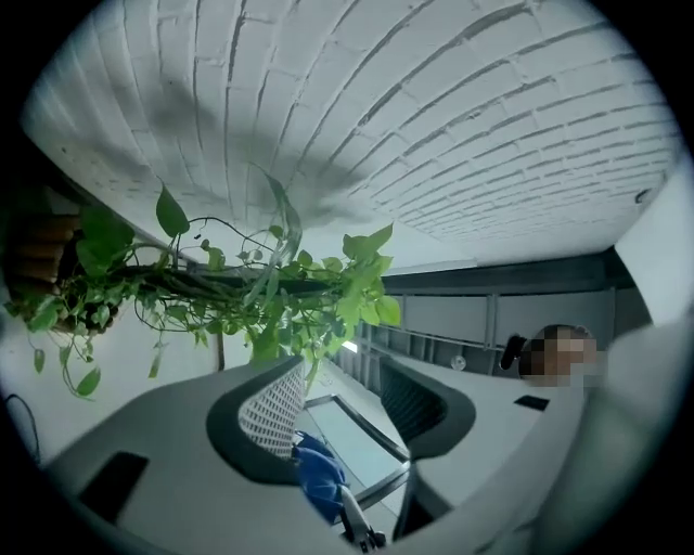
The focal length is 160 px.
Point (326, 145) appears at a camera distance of 13.1 in.
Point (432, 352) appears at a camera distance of 95.6 in.
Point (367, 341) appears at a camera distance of 149.3 in.
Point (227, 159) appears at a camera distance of 13.3 in.
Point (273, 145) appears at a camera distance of 12.5 in.
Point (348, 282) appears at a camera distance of 21.7 in.
